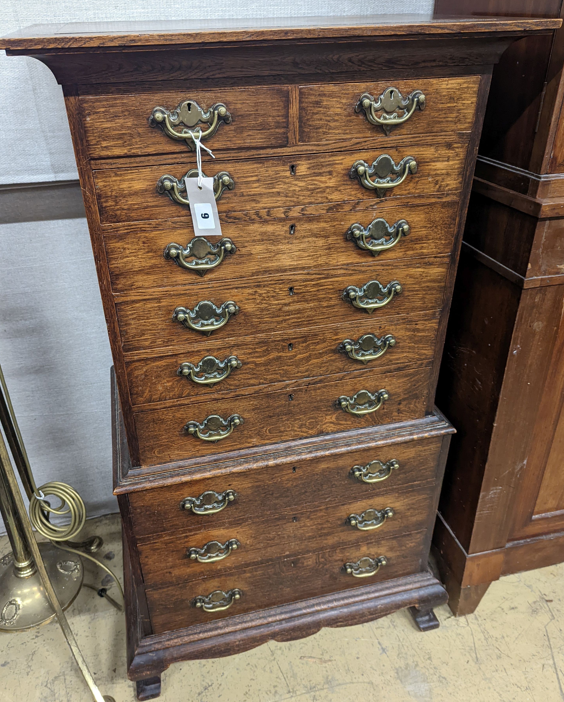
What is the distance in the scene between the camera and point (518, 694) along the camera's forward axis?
4.33 ft

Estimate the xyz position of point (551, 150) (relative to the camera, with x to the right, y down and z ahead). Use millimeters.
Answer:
(494, -367, 1001)

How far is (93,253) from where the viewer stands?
92 centimetres

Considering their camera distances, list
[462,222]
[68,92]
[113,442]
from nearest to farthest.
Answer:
1. [68,92]
2. [462,222]
3. [113,442]

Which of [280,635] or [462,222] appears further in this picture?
[280,635]

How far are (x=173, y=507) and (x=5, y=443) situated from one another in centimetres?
59

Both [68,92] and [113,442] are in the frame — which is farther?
[113,442]

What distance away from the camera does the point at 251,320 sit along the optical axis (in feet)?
3.43

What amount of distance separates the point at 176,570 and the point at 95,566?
22.0 inches

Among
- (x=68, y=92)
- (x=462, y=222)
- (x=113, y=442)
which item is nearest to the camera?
(x=68, y=92)

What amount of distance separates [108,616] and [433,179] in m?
1.39

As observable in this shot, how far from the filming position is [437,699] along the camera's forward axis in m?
1.31

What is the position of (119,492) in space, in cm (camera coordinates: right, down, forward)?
(-33, 28, 110)

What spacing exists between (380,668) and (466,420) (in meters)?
0.66

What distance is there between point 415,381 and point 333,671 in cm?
77

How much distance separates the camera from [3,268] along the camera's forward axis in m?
1.40

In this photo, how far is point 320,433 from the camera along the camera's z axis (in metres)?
1.23

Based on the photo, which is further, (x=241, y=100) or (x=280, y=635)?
(x=280, y=635)

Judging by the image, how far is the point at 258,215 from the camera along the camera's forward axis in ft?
3.11

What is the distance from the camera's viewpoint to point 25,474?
1428 millimetres

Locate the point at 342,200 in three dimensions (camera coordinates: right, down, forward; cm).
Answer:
(11, -27, 98)

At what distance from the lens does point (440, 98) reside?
930mm

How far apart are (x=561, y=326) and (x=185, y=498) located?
2.96 ft
